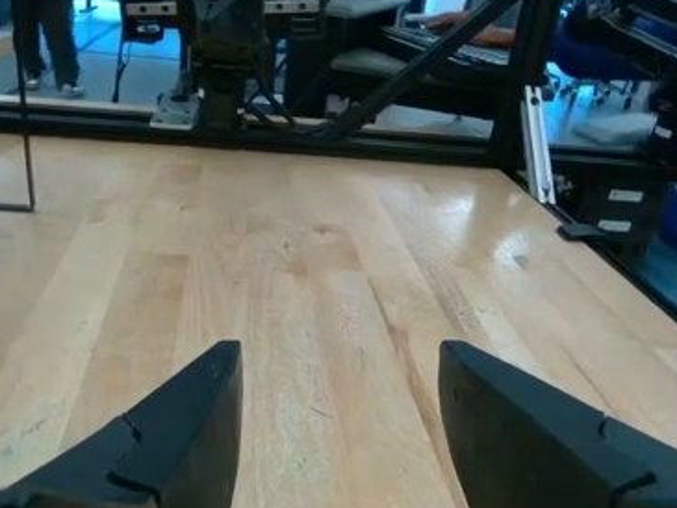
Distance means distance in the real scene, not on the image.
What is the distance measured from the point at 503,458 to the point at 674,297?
1.660ft

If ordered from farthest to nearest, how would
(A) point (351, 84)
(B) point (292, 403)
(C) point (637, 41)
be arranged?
(A) point (351, 84) → (C) point (637, 41) → (B) point (292, 403)

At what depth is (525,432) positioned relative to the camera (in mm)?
77

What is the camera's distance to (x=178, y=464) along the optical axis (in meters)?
0.06

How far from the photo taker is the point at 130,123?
2.301 feet

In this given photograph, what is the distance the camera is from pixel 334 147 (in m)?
0.75

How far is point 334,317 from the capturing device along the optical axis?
0.42 m

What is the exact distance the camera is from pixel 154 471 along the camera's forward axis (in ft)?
0.20

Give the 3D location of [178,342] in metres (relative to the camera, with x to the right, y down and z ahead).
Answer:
(-0.100, 0.055, 0.367)

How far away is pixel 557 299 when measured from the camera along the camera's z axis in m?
0.49

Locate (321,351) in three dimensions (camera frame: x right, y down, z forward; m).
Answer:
(-0.011, 0.061, 0.380)

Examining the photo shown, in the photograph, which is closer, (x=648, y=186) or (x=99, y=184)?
(x=99, y=184)

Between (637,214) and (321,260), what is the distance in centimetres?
55.1

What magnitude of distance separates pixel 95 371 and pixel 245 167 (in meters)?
0.37

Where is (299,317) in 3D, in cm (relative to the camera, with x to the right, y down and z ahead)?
(-2.8, 4.4, 41.1)

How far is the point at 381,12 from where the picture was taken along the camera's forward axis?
1240mm

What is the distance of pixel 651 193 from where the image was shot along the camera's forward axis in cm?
84.2

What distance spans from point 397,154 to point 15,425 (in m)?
0.57

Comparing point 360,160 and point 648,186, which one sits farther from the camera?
point 648,186

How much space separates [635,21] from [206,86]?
1.966ft

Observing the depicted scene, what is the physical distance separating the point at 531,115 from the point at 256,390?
0.55 m

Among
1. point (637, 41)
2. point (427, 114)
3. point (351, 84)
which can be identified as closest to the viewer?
point (637, 41)

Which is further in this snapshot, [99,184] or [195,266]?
[99,184]
